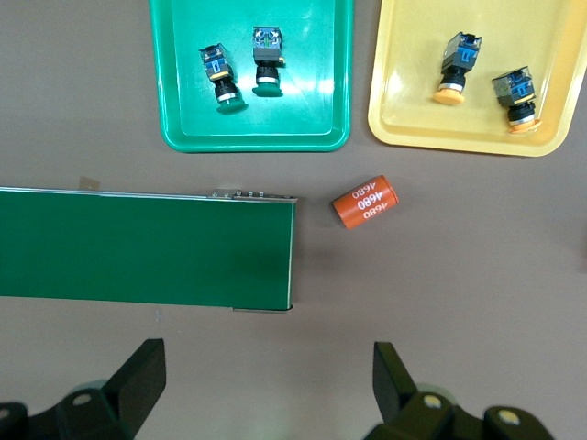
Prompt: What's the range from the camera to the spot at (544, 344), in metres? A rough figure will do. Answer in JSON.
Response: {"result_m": 0.57}

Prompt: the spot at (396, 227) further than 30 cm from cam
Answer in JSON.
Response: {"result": true}

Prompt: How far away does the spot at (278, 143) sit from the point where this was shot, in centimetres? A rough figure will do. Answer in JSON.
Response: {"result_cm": 48}

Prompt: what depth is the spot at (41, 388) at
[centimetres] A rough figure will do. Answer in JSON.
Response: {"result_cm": 61}

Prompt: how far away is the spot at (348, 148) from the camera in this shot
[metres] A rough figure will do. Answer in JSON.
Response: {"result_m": 0.50}

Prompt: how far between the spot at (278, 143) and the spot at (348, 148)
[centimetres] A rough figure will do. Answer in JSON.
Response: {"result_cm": 10}

